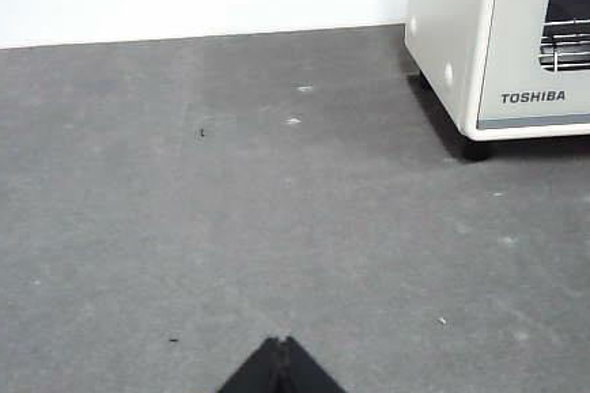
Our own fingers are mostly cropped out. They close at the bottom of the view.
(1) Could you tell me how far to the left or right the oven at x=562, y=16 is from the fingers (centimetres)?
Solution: 16.5cm to the right
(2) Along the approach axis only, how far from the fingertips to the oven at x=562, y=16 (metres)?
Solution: 0.282m
